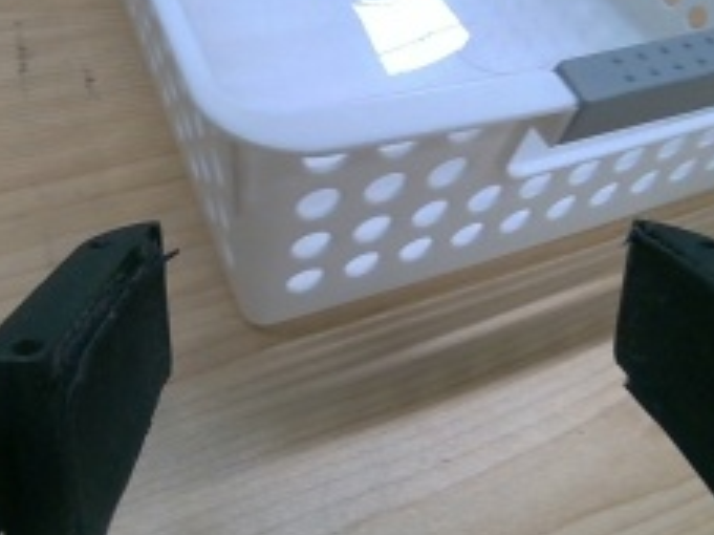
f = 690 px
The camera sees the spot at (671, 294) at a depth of 9.1 cm.
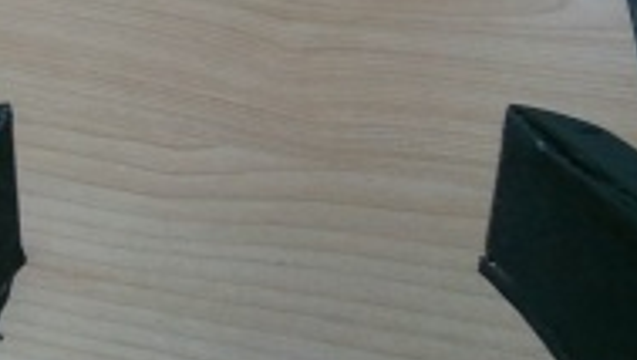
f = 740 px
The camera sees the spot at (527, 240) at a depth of 9.5 cm.
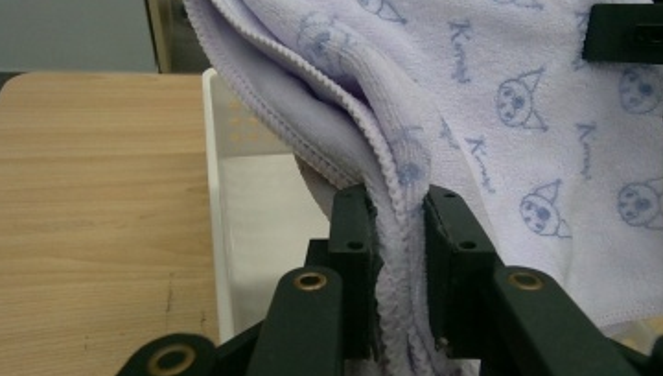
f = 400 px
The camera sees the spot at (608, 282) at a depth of 16.7 cm.
